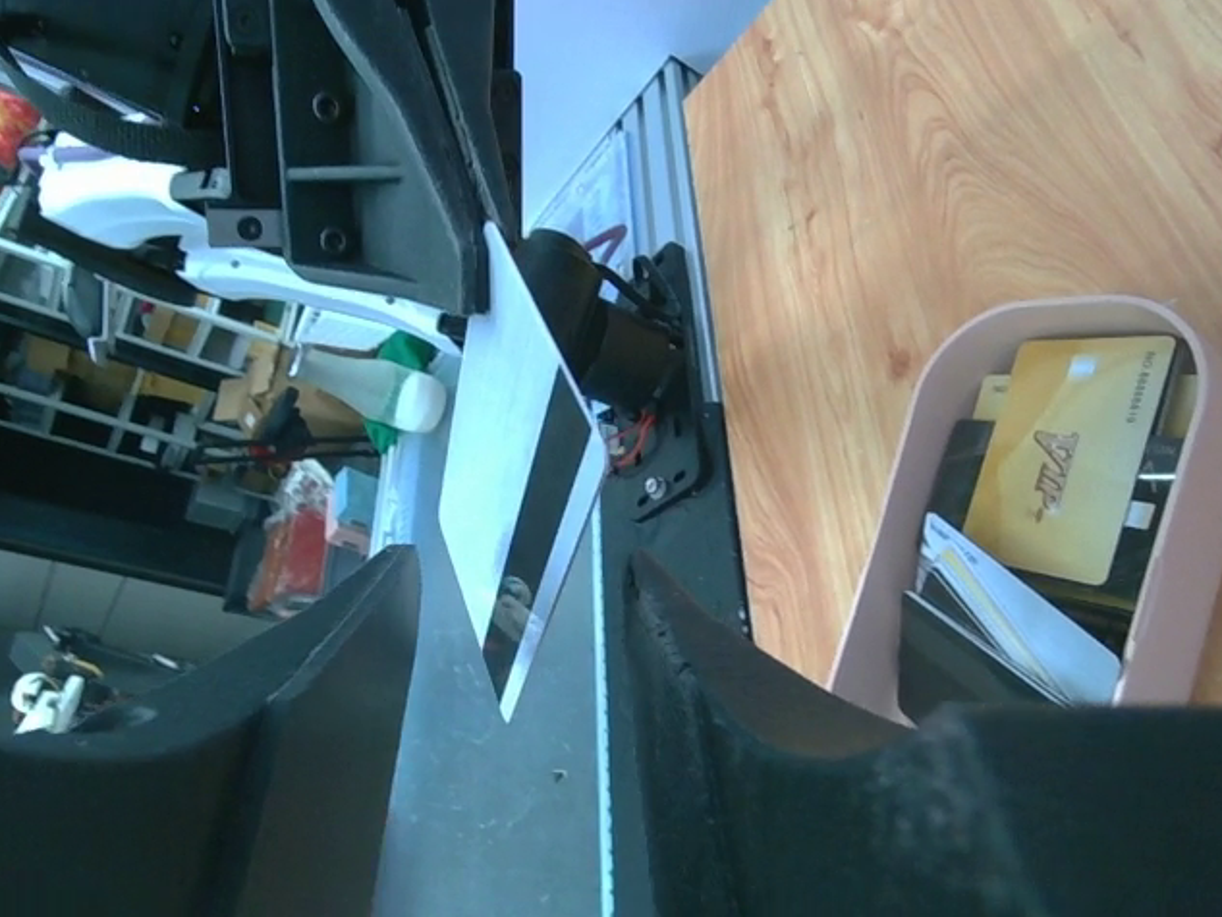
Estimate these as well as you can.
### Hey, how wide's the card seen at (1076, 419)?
50 millimetres

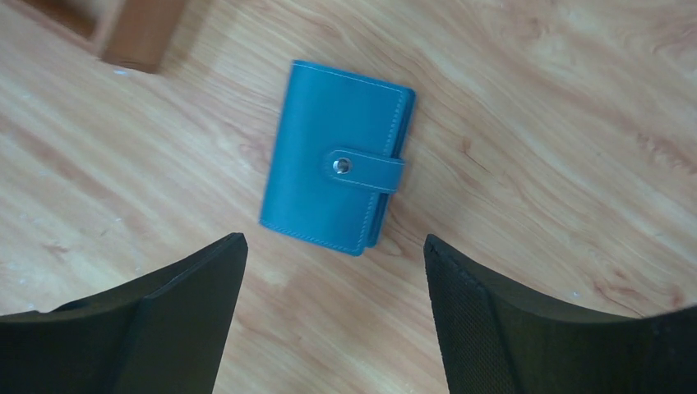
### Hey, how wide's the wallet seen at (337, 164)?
78 millimetres

